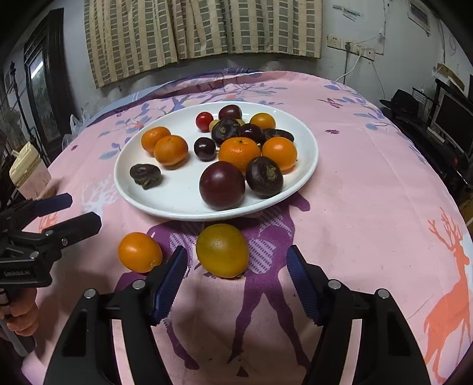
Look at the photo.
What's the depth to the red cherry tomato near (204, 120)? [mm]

Roughly 256 mm from the viewpoint.

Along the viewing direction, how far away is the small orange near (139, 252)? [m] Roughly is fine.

It's roughly 0.12 m from the lens.

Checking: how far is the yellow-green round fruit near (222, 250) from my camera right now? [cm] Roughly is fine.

Approximately 12 cm.

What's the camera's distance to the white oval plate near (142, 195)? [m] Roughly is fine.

I'd estimate 0.18 m.

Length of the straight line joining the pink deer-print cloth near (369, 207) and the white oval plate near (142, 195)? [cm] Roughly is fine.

Around 25 cm, point to point.

